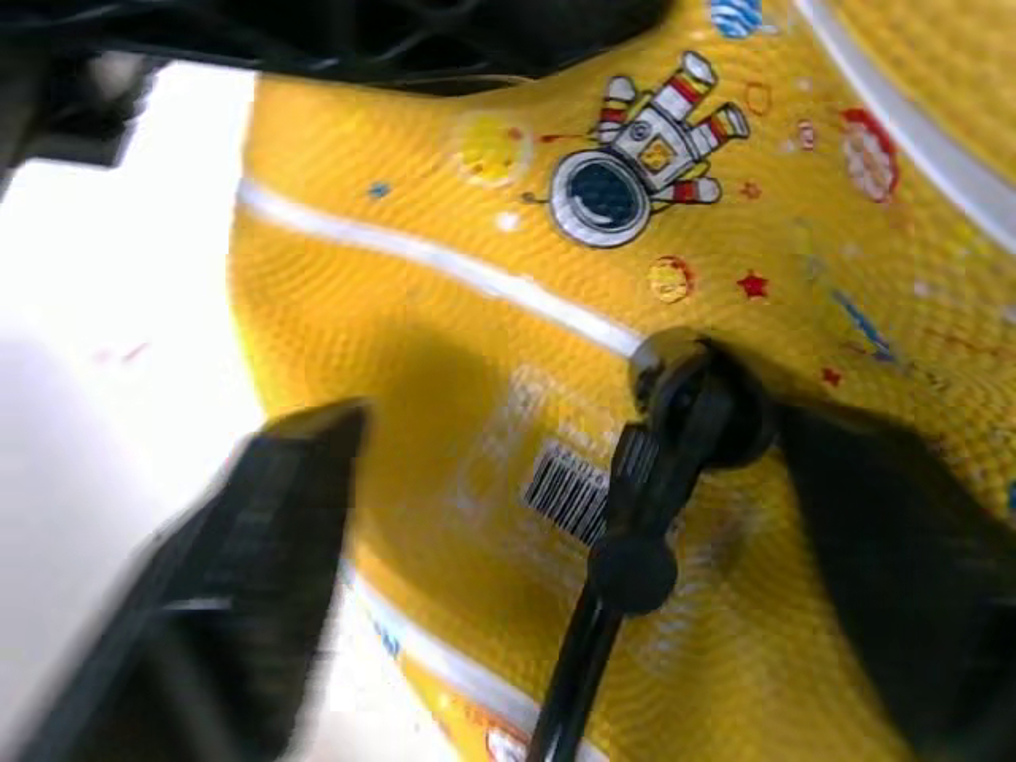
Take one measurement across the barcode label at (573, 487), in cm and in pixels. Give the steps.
True size ≈ 1.2 cm
Edges: (553, 520), (590, 463)
Apparent size = √((590 - 553)² + (520 - 463)²) = 68 px
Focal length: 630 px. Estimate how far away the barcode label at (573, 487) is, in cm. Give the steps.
Depth = focal length × true size / apparent size = 630 × 1.2 / 68 = 11.1 cm
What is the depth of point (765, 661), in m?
0.090
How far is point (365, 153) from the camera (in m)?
0.103
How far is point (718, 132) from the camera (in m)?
0.086
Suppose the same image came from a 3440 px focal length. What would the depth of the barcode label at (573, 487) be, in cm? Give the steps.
Depth = focal length × true size / apparent size = 3440 × 1.2 / 68 = 60.7 cm
